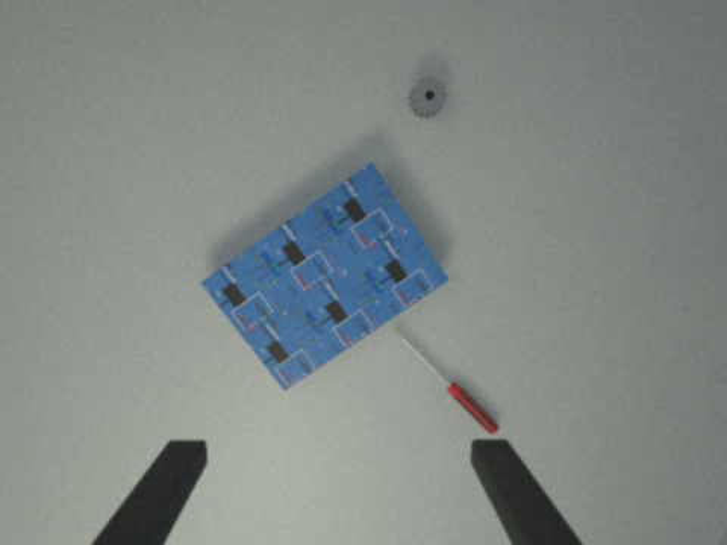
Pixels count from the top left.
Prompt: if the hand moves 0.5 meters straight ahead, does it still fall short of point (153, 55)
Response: no

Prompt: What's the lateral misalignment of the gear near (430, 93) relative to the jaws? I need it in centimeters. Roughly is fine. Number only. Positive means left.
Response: -8

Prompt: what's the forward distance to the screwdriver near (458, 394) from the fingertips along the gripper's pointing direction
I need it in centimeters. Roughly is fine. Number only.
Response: 28

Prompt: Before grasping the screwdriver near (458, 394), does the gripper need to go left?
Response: no

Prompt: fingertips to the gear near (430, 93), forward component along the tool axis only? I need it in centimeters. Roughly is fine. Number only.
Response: 28

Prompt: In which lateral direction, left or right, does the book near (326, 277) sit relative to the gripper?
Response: left

